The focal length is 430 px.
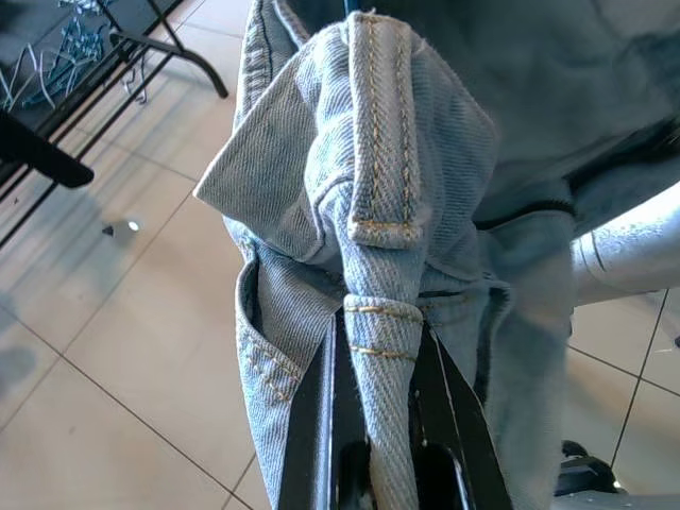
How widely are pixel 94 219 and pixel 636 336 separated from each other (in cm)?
129.2

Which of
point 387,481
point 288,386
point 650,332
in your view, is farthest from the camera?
point 650,332

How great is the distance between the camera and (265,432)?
11.4 cm

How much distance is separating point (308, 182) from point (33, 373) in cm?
115.6

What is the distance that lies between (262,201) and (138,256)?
3.518ft

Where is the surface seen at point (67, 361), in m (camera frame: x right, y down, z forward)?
(-0.621, 0.244, 0.970)

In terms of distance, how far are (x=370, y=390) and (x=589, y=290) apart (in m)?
0.391

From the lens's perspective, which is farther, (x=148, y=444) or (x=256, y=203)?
(x=148, y=444)

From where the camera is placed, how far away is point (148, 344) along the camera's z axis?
95.5cm

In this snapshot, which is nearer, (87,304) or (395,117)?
(395,117)

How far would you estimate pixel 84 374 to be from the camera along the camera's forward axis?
3.114 ft

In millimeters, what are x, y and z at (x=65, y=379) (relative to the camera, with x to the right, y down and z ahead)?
(-613, 279, 950)

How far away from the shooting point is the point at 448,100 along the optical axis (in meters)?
0.086

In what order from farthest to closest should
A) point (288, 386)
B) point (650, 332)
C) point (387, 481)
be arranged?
point (650, 332) → point (288, 386) → point (387, 481)

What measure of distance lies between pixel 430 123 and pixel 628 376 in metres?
0.903

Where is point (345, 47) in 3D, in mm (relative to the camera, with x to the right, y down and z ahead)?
(1, -39, 81)

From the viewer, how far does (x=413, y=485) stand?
0.063m

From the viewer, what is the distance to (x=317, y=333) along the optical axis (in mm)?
114

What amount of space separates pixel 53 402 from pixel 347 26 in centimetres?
111.8

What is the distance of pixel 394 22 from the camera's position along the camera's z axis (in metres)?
0.079

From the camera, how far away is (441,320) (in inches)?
4.74

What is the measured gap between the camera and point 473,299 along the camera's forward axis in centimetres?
12.4

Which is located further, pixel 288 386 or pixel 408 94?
pixel 288 386
